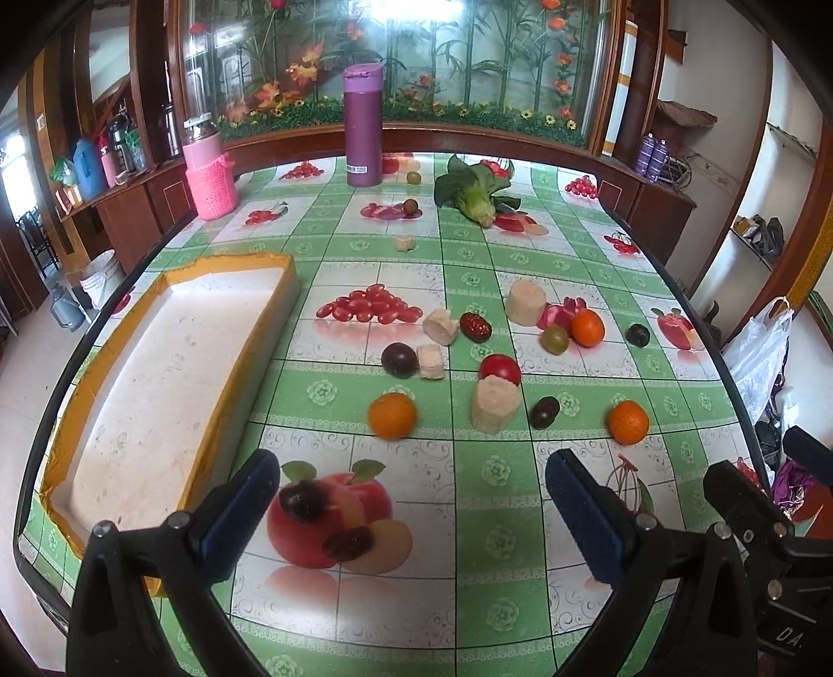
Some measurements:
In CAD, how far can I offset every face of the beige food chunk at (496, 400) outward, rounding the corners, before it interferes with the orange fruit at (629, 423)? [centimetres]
7.8 cm
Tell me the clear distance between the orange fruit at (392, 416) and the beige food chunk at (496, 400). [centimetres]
3.7 cm
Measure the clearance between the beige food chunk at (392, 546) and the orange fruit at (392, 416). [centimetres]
5.3 cm
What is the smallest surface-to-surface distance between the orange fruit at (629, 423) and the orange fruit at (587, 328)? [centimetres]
7.3 cm
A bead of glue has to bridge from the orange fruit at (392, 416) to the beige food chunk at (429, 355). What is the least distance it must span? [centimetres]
2.9 cm
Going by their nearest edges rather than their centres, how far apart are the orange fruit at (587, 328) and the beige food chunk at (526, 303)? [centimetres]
2.9 cm
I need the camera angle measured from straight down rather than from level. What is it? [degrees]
42°
